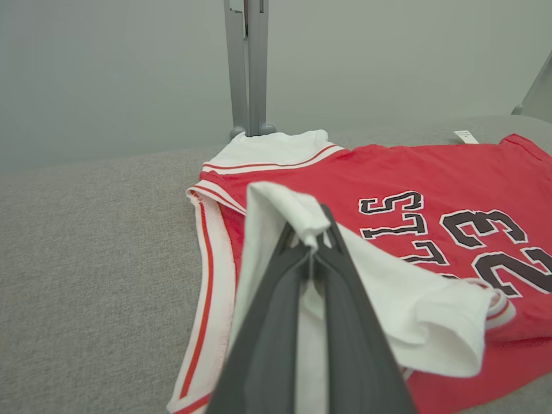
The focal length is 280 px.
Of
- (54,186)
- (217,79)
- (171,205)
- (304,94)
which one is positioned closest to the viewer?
(171,205)

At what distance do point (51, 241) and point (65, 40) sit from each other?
40.7 cm

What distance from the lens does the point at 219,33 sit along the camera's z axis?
0.510 m

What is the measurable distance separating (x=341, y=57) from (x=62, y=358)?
2.176 feet

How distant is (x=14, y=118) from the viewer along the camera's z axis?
501mm

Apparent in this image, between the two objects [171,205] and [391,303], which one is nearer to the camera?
[391,303]

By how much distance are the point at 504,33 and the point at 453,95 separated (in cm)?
20.3

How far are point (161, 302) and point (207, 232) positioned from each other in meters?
0.061

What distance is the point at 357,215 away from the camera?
0.243 m

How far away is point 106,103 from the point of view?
1.749ft

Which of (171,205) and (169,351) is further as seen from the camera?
(171,205)

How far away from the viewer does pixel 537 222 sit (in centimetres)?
24.4

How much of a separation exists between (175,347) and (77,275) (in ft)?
0.300

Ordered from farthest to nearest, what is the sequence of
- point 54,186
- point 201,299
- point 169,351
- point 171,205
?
point 54,186
point 171,205
point 201,299
point 169,351

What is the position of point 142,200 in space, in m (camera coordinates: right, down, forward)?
(-0.117, -0.005, 0.259)

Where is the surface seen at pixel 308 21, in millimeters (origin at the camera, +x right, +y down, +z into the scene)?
(65, -370, 536)

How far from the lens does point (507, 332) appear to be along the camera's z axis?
160 mm

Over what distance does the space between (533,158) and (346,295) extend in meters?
0.404

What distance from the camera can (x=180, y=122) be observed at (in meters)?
0.597

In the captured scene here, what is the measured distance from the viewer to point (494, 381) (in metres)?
0.152

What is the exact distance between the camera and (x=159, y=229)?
9.18 inches

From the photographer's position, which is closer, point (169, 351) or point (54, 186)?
point (169, 351)

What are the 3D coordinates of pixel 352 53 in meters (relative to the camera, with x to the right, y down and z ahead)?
(0.174, -0.346, 0.603)
